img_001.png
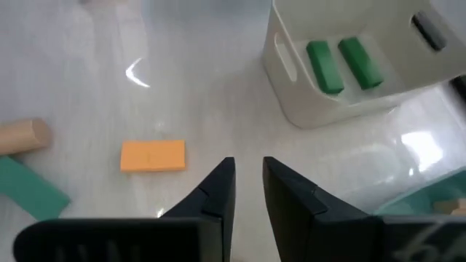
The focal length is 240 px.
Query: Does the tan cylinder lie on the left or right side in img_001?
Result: Left.
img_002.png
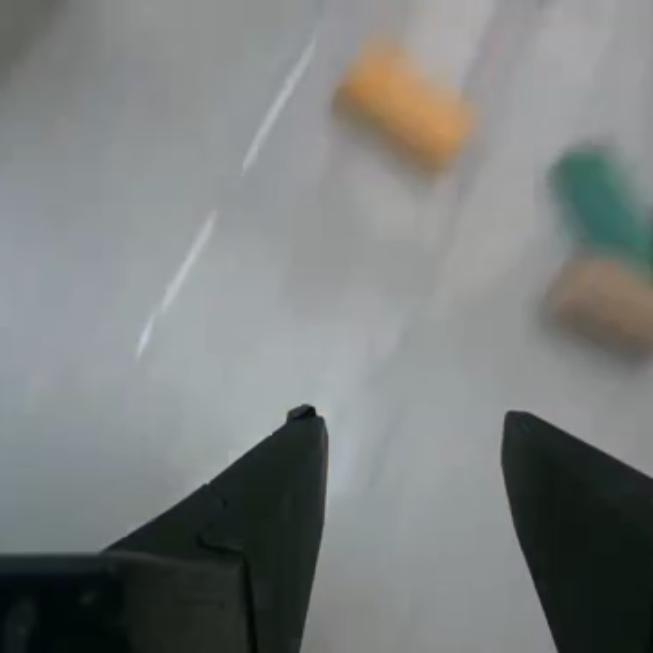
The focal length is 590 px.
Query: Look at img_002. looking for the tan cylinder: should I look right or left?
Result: Right.
